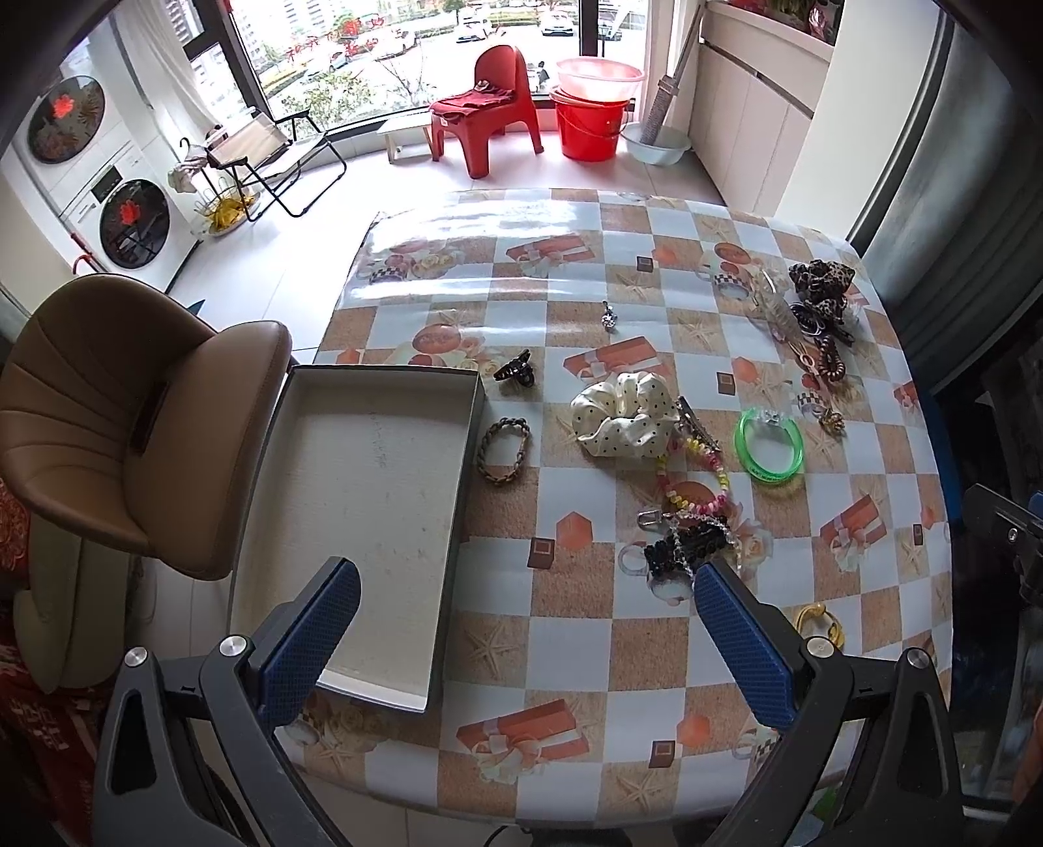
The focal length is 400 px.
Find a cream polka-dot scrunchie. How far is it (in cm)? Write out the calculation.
Location: (628, 416)
Opposite edges: (571, 415), (678, 415)
Apparent size = 678 − 571 = 107 px
Physical size ≈ 9.6 cm
Depth = focal length × physical size ÷ apparent size = 400 × 9.6 ÷ 107 = 35.9 cm
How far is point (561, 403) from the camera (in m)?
0.376
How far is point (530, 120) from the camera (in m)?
1.331
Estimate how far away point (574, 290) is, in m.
0.428
